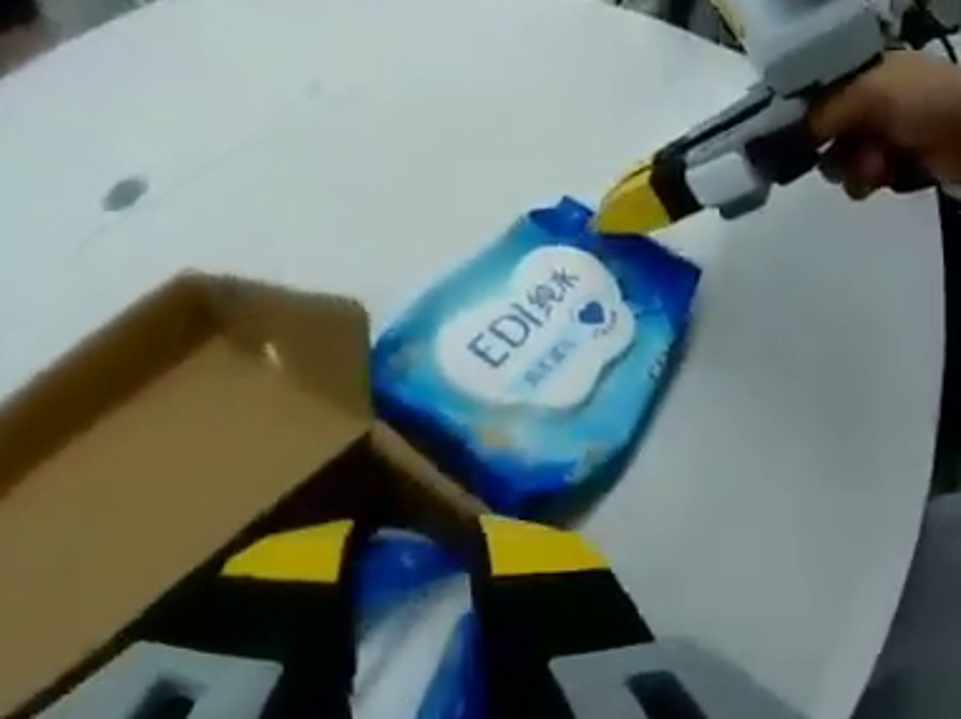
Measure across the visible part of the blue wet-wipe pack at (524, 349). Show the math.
Actual size ~ 12.0 cm
Endpoints: (423, 296), (648, 415)
Size in the image = sqrt((648 - 423)**2 + (415 - 296)**2) = 255 px
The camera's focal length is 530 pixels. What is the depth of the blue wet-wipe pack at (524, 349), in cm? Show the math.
Depth = focal length * actual size / size in the image = 530 * 12.0 / 255 = 24.9 cm
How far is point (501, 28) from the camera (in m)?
0.586
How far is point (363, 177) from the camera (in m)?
0.386
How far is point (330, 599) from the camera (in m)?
0.075
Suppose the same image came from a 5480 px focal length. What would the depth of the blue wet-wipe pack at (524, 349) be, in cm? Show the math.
Depth = focal length * actual size / size in the image = 5480 * 12.0 / 255 = 257.9 cm
